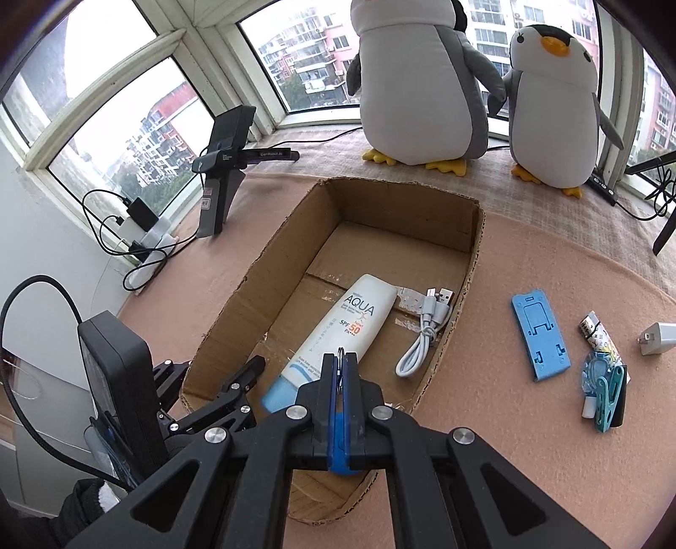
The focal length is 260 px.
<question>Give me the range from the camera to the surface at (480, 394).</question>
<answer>17.0cm</answer>
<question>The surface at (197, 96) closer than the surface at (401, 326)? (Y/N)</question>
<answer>N</answer>
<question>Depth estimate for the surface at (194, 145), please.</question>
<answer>47.1cm</answer>
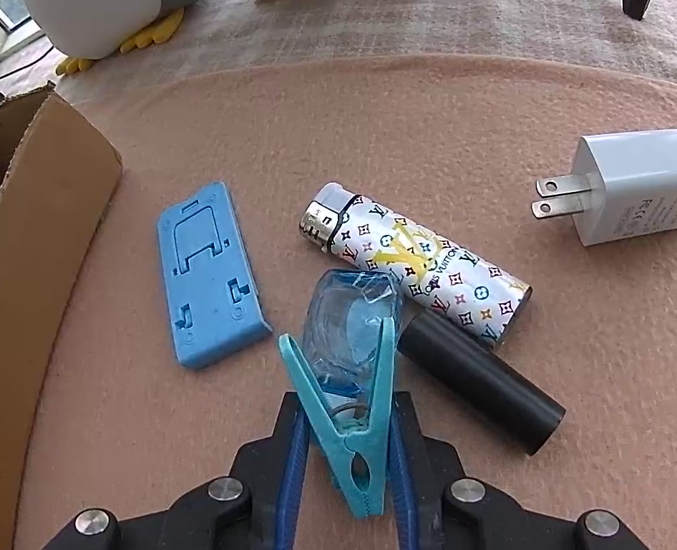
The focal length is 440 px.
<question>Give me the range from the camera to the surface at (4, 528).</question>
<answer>14.1cm</answer>
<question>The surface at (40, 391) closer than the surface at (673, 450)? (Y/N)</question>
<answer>N</answer>
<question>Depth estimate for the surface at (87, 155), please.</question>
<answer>18.8cm</answer>
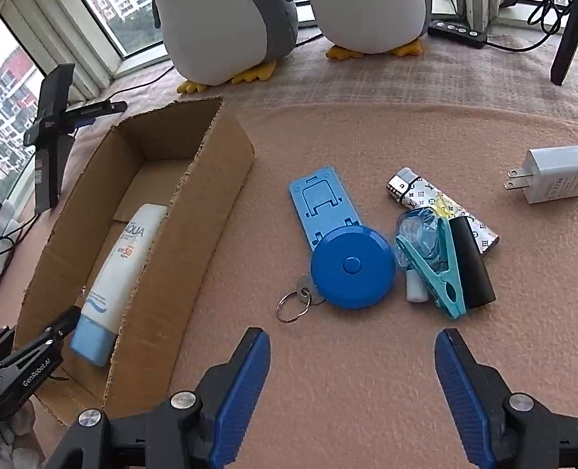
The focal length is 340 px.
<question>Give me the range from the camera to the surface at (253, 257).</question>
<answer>24.3cm</answer>
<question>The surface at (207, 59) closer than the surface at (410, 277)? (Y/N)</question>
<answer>N</answer>
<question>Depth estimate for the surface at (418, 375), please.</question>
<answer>16.3cm</answer>
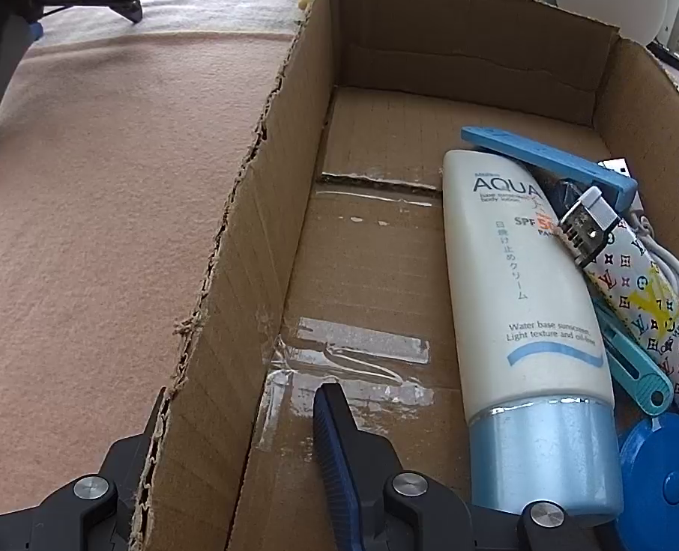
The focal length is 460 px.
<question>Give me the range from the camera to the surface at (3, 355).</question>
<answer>13.6cm</answer>
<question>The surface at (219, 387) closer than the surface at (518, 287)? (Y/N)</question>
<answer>Y</answer>
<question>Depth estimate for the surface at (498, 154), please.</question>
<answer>17.7cm</answer>
